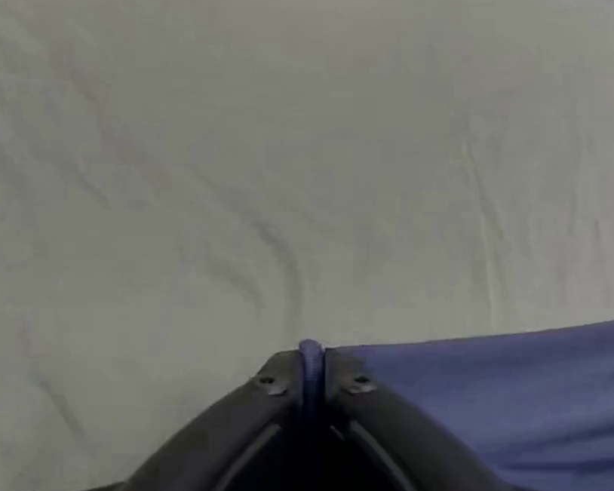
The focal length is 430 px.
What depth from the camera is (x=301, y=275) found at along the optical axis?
0.266 metres

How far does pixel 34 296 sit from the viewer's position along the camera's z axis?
0.224 metres

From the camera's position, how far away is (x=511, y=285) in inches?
11.21

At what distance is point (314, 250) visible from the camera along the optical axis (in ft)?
0.910

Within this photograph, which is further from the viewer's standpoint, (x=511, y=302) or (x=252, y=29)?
(x=252, y=29)

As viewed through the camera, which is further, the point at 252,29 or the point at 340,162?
the point at 252,29

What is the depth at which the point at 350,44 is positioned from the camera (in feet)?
1.371

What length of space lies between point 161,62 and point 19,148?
0.152m

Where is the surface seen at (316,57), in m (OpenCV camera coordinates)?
(0.010, -0.184, 0.394)

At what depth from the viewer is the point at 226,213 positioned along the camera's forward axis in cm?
28.0

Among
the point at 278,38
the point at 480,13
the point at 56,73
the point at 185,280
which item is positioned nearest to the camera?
the point at 185,280

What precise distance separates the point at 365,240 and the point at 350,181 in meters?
0.052

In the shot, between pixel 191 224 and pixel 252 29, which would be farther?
pixel 252 29

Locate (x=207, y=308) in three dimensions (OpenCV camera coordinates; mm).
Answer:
(-57, 37, 245)

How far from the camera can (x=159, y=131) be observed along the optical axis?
307 mm

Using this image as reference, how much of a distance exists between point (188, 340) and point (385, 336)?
11.4 cm

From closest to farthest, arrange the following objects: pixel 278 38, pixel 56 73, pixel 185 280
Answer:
pixel 185 280 → pixel 56 73 → pixel 278 38

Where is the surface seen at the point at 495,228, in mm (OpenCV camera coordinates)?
(144, -9, 310)

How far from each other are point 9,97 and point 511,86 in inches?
20.11

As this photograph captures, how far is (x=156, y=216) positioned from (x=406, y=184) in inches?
7.26

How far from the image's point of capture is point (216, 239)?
26.9 cm

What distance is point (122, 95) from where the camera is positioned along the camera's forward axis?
0.322 m

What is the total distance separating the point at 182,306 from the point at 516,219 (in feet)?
0.838
